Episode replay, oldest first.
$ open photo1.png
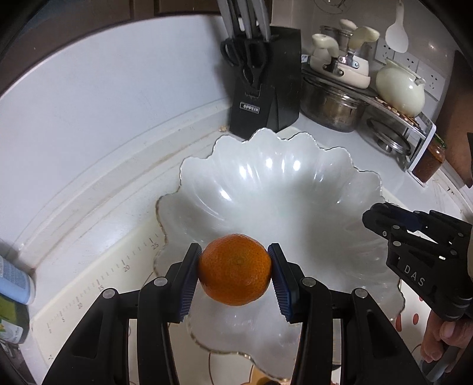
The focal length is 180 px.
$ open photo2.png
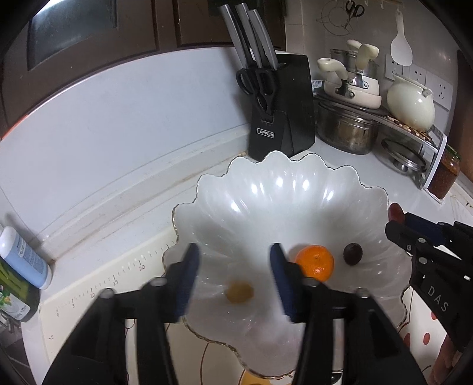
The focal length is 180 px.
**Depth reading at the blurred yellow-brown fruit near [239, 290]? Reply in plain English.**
Measured from the camera, the blurred yellow-brown fruit near [239, 290] is 18.1 centimetres away.

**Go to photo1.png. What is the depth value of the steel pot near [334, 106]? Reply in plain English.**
From the look of it, the steel pot near [334, 106] is 35.5 centimetres from the camera.

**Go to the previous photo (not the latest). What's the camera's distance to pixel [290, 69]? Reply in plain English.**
Pixel [290, 69] lies at roughly 24.3 centimetres from the camera.

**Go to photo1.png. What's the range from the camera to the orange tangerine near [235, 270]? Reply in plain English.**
The distance between the lens and the orange tangerine near [235, 270] is 9.1 centimetres.

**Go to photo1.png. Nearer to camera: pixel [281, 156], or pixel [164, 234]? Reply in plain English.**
Looking at pixel [281, 156] and pixel [164, 234], what sits nearer the lens is pixel [164, 234].

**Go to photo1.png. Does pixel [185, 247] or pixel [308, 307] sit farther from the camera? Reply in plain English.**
Of pixel [185, 247] and pixel [308, 307], the more remote from the camera is pixel [185, 247].

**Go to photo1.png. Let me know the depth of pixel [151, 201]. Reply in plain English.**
Pixel [151, 201] lies at roughly 25.2 centimetres from the camera.

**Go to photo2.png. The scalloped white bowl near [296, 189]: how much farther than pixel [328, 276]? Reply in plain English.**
The depth of the scalloped white bowl near [296, 189] minus the depth of pixel [328, 276] comes out to 10.5 centimetres.

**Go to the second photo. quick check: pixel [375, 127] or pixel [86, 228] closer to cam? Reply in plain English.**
Of pixel [86, 228] and pixel [375, 127], the one nearer the lens is pixel [86, 228].

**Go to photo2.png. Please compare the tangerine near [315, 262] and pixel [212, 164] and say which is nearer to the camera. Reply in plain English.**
Between the tangerine near [315, 262] and pixel [212, 164], the one that comes first in depth is the tangerine near [315, 262].

